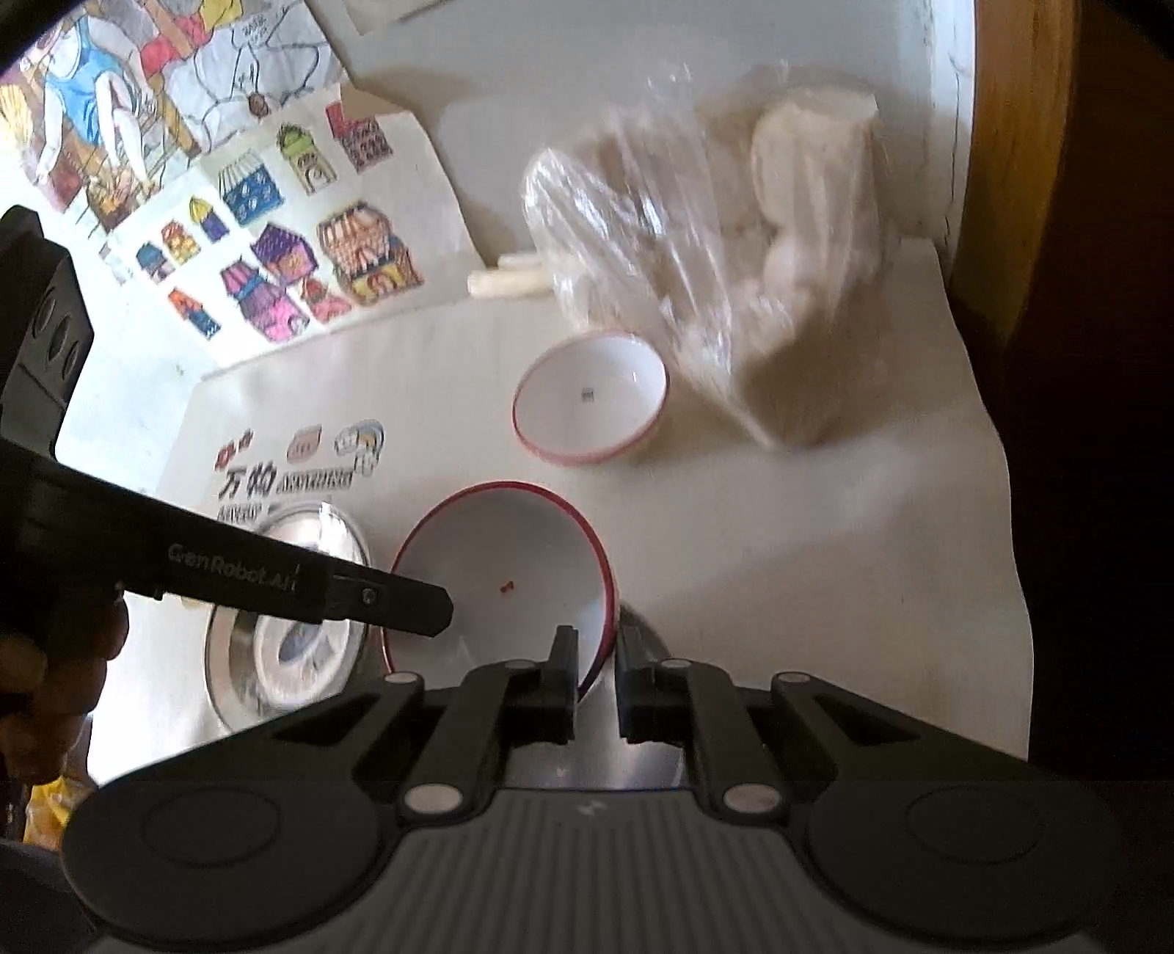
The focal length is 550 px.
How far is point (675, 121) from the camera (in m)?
0.21
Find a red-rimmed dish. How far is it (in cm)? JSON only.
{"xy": [523, 568], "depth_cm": 17.1}
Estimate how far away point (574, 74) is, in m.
0.26
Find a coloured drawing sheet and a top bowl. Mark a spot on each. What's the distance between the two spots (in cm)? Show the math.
Coloured drawing sheet: at (320, 220), depth ≈ 36.6 cm
Top bowl: at (593, 395), depth ≈ 33.0 cm
Offset in the image plane ≈ 28.6 cm
Depth offset = 36.6 - 33.0 = 3.6 cm
Distance = √(offset in the image plane² + depth offset²) = √(28.6² + 3.6²) = 28.8 cm
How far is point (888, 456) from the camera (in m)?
0.25
